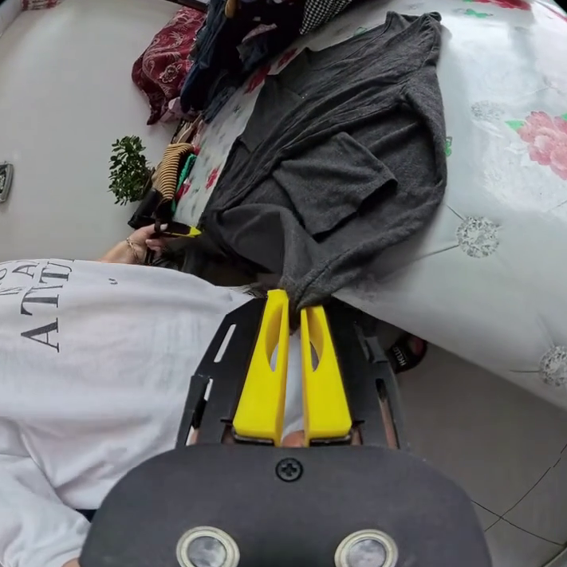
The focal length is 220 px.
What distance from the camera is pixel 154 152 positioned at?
5.010 feet

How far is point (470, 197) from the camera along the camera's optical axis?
153mm

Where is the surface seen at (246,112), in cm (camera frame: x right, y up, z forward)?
(-12.0, 56.6, 62.0)

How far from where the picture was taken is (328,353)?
3.15 inches

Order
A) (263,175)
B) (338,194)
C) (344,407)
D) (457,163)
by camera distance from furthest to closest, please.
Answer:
(263,175)
(338,194)
(457,163)
(344,407)

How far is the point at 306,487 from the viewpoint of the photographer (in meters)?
0.037

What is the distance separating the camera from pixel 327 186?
277 mm

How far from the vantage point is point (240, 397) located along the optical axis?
6.5 cm

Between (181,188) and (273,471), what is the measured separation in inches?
49.01

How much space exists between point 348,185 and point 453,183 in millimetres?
119

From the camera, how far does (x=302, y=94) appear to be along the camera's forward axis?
1.230ft

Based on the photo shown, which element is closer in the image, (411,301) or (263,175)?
(411,301)

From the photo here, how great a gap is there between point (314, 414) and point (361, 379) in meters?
0.021

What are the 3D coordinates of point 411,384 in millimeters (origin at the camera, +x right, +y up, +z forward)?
(590, -458, 870)

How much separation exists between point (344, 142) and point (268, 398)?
12.40 inches

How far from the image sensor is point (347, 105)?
26.5 centimetres

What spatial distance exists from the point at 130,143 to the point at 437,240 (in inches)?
65.06

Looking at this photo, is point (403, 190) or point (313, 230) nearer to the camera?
point (403, 190)

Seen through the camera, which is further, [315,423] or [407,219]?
[407,219]

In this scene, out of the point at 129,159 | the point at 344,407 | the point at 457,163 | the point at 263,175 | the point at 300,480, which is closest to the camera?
the point at 300,480

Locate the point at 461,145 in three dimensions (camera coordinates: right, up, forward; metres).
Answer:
(0.180, 0.144, 0.161)

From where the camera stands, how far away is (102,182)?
1.322 meters

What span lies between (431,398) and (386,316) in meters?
0.902
